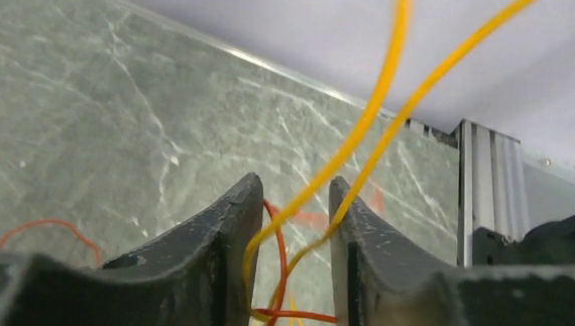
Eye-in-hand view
* **camera-to-point column 441, row 173 distance (inches):** 21.5
* **point column 11, row 43–point column 495, row 143 distance (inches):** 24.8
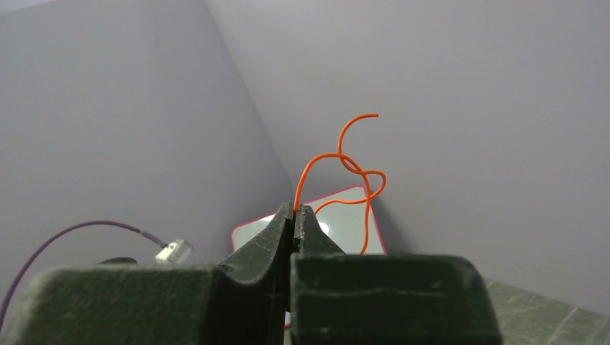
* **camera-to-point column 142, row 279 distance (inches):** 1.3
* **point column 142, row 279–point column 172, row 105 distance (inches):** 34.4
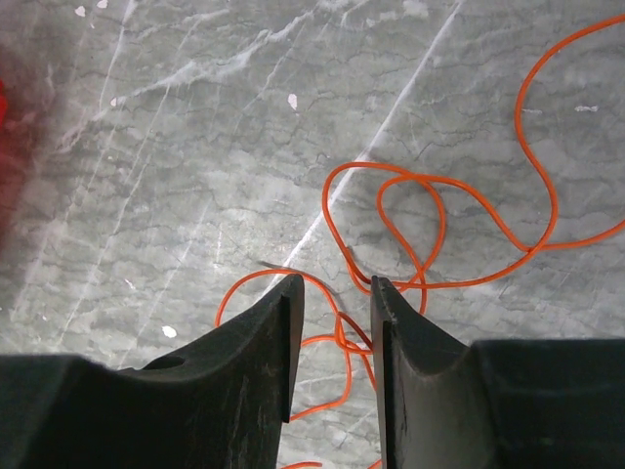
* **camera-to-point column 122, row 218 distance (inches):** 8.1
* **point column 447, row 72–point column 318, row 234 distance (inches):** 3.1
